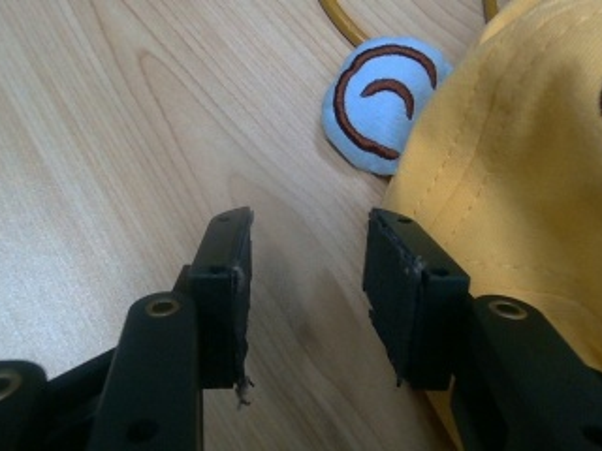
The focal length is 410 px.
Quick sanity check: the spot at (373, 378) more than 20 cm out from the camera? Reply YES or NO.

NO

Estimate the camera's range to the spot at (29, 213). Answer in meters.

I'd say 0.115 m.

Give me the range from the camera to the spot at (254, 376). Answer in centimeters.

Somewhere near 10.9 cm.

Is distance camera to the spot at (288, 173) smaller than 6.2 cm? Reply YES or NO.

NO

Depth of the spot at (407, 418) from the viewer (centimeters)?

11.2 cm, roughly.

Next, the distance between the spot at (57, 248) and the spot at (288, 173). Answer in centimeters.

Estimated: 7.3 cm.

